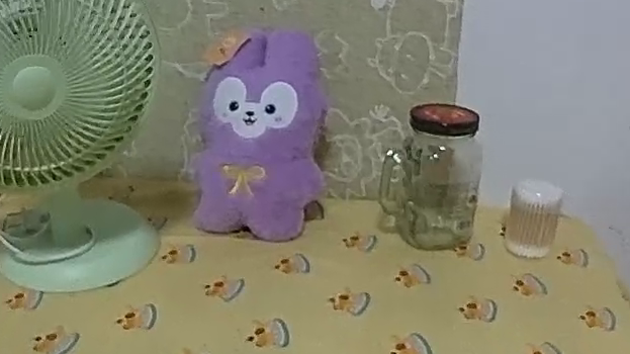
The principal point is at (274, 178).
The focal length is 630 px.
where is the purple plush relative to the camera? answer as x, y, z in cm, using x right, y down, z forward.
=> (-1.1, -5.5, 62.8)
